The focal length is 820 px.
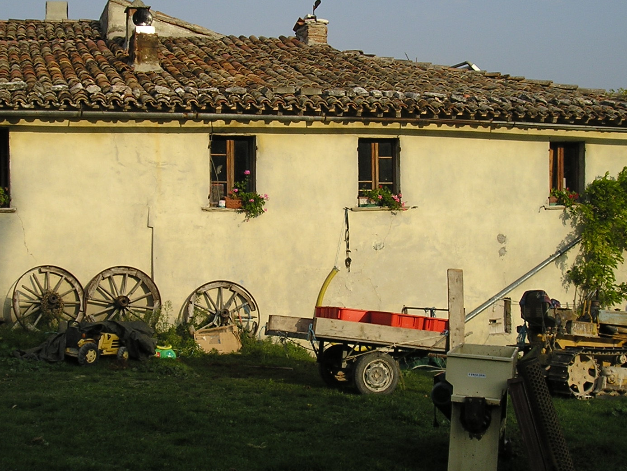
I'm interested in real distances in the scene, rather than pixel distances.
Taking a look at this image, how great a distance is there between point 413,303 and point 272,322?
4560 mm

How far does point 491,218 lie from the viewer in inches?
610

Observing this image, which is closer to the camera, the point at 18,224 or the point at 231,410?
the point at 231,410

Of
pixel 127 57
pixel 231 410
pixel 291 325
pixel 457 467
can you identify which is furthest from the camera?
pixel 127 57

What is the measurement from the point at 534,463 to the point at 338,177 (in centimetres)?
842

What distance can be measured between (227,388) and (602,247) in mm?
8694

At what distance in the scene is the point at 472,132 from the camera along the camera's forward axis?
1532cm

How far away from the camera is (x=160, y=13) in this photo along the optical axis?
19609 mm

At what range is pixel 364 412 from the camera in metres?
9.28

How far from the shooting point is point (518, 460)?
24.5 feet

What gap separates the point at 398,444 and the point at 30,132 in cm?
833

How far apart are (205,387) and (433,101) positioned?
702 cm

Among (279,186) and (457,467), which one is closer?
(457,467)

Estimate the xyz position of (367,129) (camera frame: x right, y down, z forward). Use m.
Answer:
(0.96, -1.87, 14.64)

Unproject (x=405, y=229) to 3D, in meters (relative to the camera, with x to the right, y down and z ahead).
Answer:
(1.66, -0.11, 14.95)

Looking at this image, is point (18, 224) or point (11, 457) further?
point (18, 224)

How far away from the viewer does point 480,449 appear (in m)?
6.95

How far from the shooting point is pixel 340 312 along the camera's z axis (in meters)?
10.8

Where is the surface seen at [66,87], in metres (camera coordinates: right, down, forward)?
(-4.03, -2.41, 13.28)

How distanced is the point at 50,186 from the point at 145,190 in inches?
60.3

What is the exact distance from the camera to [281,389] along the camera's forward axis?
10.4 m

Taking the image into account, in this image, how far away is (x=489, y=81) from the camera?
17.6 meters

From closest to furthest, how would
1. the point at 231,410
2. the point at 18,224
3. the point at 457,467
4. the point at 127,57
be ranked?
the point at 457,467 → the point at 231,410 → the point at 18,224 → the point at 127,57
